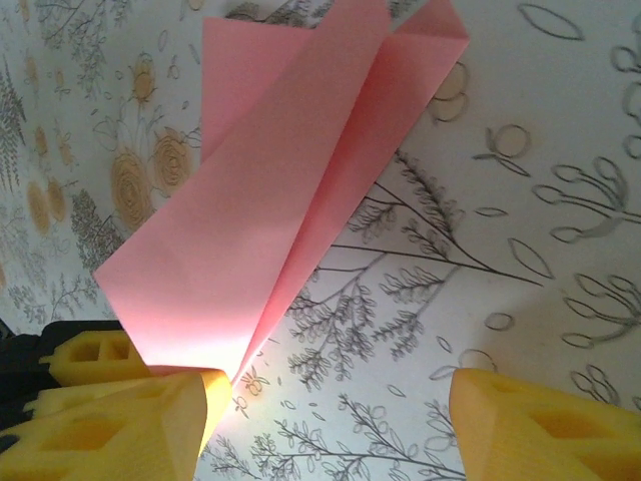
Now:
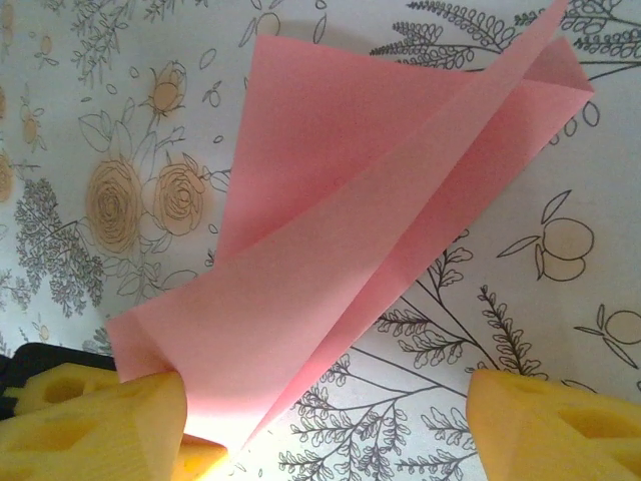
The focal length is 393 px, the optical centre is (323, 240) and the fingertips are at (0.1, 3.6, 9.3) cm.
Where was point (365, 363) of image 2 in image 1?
[327, 254]
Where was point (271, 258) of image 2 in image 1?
[211, 182]
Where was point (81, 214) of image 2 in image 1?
[112, 208]
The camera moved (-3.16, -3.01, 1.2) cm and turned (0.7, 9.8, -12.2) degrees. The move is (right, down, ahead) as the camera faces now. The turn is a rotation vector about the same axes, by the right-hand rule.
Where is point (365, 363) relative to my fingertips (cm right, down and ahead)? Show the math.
In image 1: (327, 254)
Lens distortion: small
Without the rotation = (327, 254) rotated by (-0.7, -9.8, 12.2) degrees = (256, 252)
Disparity in y = 252 − 363 = -111 px
Pixels from centre = 252 − 240 = 12 px
Depth = (focal length × move down − pixels from centre × move ahead) ÷ disparity = (393 × (-3.01) − 12 × 1.2) ÷ (-111) = (-1182.93 − 14.4) ÷ (-111) = -1197.33 ÷ (-111) = 10.8 cm
Right of the camera = (x − centre x) × depth ÷ focal length = (365 − 323) × 10.8 ÷ 393 = 1.2 cm
Down from the camera = (y − centre y) × depth ÷ focal length = (363 − 240) × 10.8 ÷ 393 = 3.4 cm
From the fingertips = (right, down, depth) − fingertips = (1.2, 3.4, 10.8) − (0.1, 3.6, 9.3) = (1.1, -0.2, 1.5) cm
Between the fingers? maybe
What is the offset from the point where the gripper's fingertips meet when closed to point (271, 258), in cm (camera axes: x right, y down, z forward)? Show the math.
In image 1: (211, 182)
Lens distortion: small
Without the rotation = (211, 182) rotated by (-0.7, -9.8, 12.2) degrees = (150, 152)
Disparity in x = 150 − 271 = -121 px
Pixels from centre = 150 − 323 = -173 px
Depth = (focal length × move right − pixels from centre × move ahead) ÷ disparity = (393 × (-3.16) − (-173) × 1.2) ÷ (-121) = (-1241.88 − (-207.6)) ÷ (-121) = -1034.28 ÷ (-121) = 8.5 cm
Right of the camera = (x − centre x) × depth ÷ focal length = (271 − 323) × 8.5 ÷ 393 = -1.1 cm
Down from the camera = (y − centre y) × depth ÷ focal length = (258 − 240) × 8.5 ÷ 393 = 0.4 cm
From the fingertips = (right, down, depth) − fingertips = (-1.1, 0.4, 8.5) − (0.1, 3.6, 9.3) = (-1.2, -3.2, -0.8) cm
Between the fingers? no
